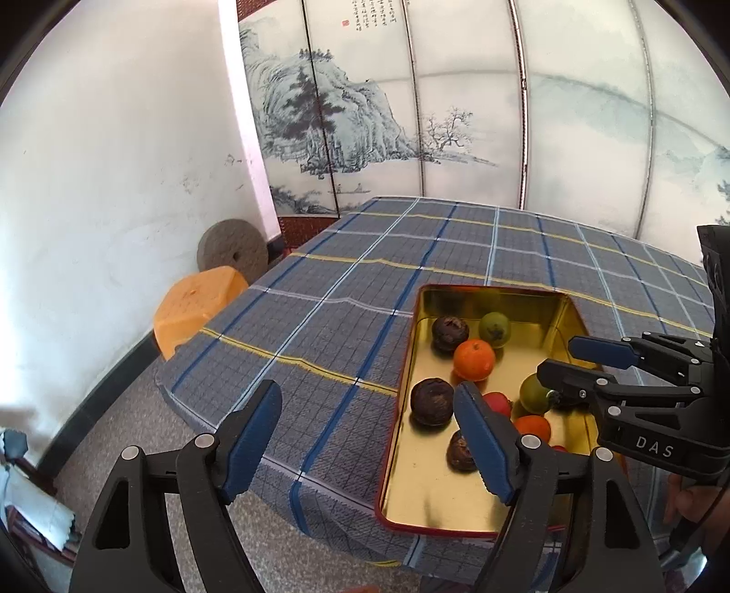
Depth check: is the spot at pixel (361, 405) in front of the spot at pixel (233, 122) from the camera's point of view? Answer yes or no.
Yes.

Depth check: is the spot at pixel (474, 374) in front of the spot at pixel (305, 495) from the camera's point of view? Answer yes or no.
No.

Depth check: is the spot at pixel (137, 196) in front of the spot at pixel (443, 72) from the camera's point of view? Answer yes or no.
No.

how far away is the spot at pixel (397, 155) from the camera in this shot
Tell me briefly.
Depth: 114.2 cm.

